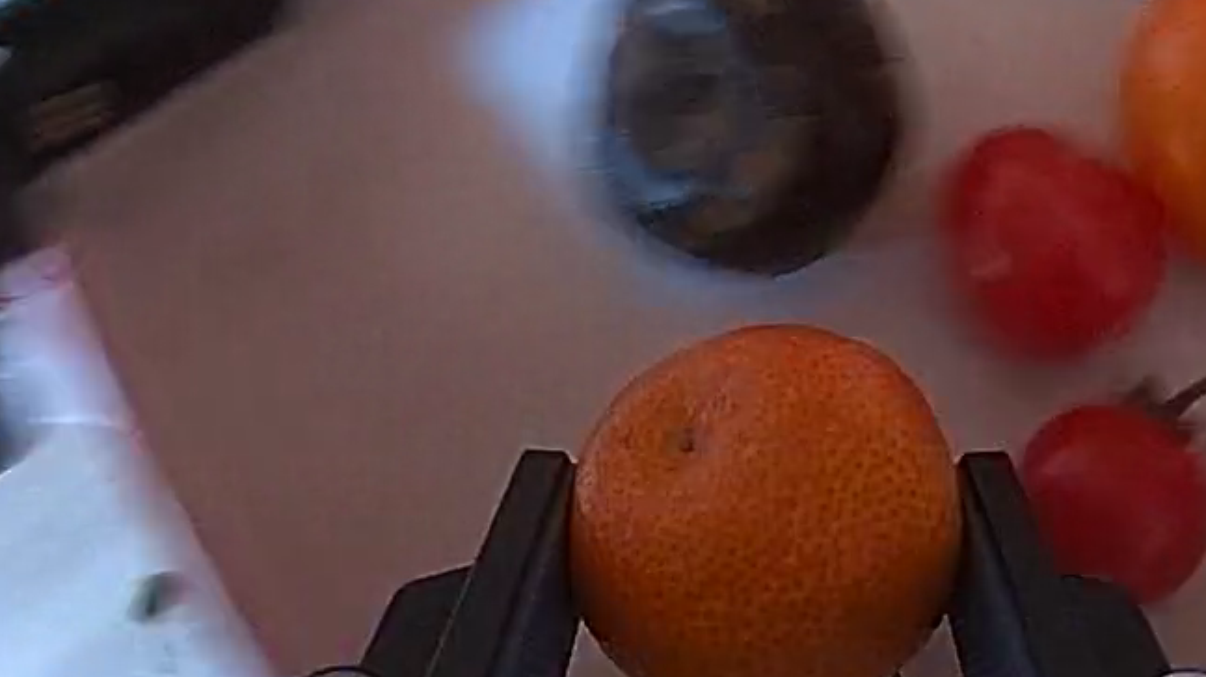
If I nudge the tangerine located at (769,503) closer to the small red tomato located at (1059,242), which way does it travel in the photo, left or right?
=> Right.
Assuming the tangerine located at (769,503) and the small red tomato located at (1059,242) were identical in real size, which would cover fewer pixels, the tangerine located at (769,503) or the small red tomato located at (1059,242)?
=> The small red tomato.
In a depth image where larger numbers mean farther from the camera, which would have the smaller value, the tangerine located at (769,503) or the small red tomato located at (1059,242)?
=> The tangerine.
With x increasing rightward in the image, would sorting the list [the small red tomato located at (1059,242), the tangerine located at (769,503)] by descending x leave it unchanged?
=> Yes.
